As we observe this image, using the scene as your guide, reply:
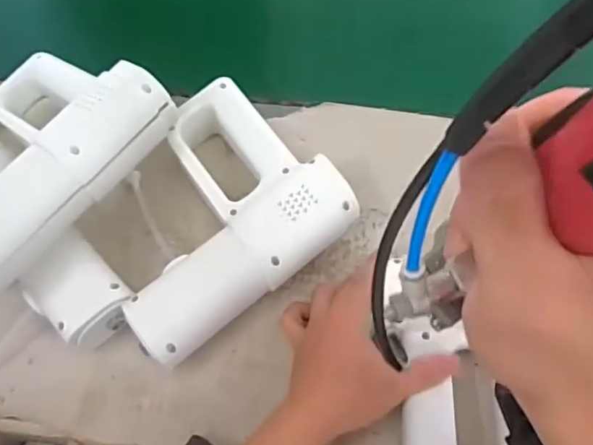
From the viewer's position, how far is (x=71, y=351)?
1.523 feet

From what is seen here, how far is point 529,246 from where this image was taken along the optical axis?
14.9cm

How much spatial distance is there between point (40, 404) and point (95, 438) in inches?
2.35

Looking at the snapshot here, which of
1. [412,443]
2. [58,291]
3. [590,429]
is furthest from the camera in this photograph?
[58,291]

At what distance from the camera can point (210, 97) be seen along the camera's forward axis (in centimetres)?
50.4

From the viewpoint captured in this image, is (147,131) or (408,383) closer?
(408,383)

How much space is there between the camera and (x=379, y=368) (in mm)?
406

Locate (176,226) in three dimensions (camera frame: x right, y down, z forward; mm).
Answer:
(-114, 4, 520)

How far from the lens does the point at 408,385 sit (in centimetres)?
40.5

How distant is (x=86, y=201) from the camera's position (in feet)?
1.42

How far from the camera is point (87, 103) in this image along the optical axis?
444 millimetres

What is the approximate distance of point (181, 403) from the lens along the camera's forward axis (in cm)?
45.1

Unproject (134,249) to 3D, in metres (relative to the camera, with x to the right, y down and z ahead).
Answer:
(-0.149, 0.025, 0.509)

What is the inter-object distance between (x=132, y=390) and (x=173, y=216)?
16.2cm

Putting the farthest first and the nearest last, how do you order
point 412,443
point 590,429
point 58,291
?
point 58,291 → point 412,443 → point 590,429

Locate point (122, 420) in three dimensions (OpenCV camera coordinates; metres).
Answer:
(-0.142, 0.162, 0.448)

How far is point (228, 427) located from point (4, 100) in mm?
368

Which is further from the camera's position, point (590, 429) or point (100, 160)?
point (100, 160)

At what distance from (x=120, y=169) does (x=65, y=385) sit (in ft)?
0.62

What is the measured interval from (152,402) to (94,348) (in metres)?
0.07

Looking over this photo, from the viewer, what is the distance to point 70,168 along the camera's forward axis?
0.41 metres

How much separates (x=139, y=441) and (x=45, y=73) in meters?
0.34

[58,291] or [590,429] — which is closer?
[590,429]
